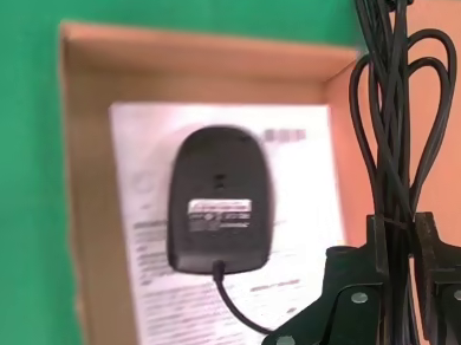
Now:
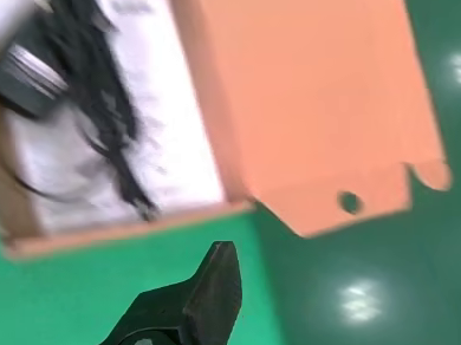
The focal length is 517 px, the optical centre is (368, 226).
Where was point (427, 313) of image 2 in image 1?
out of view
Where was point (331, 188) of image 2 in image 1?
out of view
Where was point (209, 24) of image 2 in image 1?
hidden
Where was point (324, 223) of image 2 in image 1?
out of view
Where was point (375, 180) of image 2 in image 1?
out of view
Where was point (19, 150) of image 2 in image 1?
[140, 332]
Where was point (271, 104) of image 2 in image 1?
hidden
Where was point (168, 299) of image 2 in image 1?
on the gripper
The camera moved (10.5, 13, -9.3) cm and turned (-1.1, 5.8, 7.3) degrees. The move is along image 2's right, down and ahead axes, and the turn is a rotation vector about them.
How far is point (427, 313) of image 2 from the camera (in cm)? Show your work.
Match in image 1: out of view, so can't triangulate
Estimated depth ≈ 58.7 cm
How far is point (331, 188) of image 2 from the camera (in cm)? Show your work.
Match in image 1: out of view, so can't triangulate
Estimated depth ≈ 46.5 cm
